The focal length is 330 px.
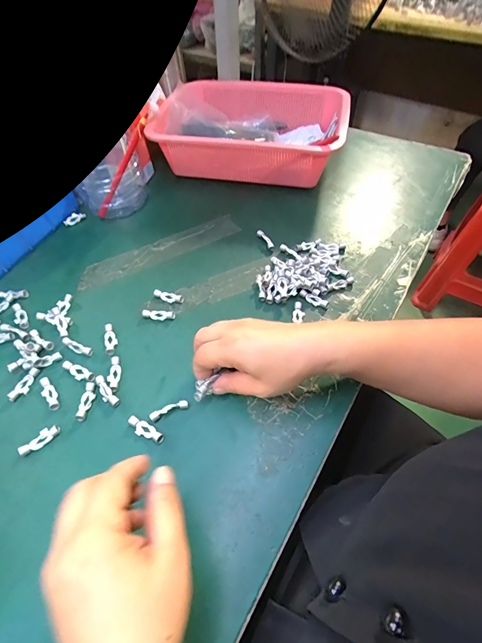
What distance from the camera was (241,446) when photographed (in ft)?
0.992

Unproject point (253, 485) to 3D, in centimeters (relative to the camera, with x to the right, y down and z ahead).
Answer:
(1.1, 13.9, 28.2)

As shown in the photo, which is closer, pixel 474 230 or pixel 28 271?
pixel 28 271

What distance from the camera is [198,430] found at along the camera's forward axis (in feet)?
1.019

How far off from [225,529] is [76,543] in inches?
5.03

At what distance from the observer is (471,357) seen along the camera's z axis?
26.6cm

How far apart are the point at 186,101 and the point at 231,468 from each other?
567 millimetres

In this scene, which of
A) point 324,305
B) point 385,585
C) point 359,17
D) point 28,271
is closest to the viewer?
point 385,585

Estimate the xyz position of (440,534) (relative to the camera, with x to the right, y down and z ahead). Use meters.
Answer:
(0.094, 0.101, 0.157)

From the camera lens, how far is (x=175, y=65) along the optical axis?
1.892ft

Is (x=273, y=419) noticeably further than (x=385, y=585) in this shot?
Yes

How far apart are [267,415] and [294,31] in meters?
0.953

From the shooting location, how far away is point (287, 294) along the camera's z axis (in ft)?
1.287

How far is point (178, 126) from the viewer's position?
564 mm

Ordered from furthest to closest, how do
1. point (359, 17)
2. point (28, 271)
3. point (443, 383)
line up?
point (359, 17) > point (28, 271) > point (443, 383)

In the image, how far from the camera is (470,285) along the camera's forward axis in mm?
1184

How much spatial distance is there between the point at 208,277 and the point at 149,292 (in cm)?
7.5

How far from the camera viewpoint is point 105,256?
17.98 inches

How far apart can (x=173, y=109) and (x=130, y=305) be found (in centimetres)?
36.1

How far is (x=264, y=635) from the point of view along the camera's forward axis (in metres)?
0.248

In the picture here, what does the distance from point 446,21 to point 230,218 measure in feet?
3.285

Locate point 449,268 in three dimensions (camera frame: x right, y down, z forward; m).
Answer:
(0.732, -0.187, 1.164)

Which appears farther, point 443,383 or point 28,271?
point 28,271
